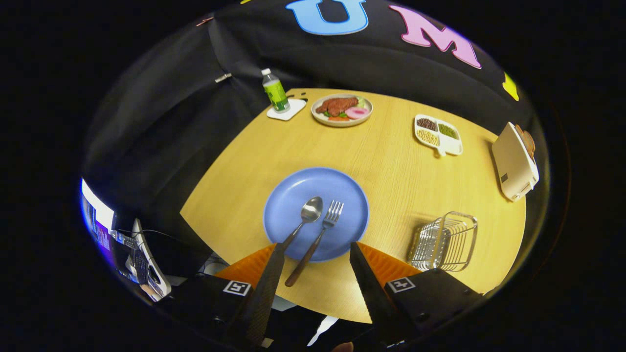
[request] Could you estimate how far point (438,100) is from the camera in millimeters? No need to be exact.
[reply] Somewhere near 433 millimeters.
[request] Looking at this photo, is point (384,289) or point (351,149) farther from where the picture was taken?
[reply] The farther one is point (351,149).
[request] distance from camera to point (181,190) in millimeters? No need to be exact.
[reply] Its depth is about 703 millimeters.
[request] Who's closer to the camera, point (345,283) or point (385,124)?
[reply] Point (345,283).
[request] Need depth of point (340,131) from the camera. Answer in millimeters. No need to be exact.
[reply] Depth: 444 millimeters.
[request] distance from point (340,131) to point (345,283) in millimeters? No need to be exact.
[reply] Approximately 432 millimeters.
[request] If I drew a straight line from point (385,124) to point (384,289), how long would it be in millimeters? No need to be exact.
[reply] approx 489 millimeters
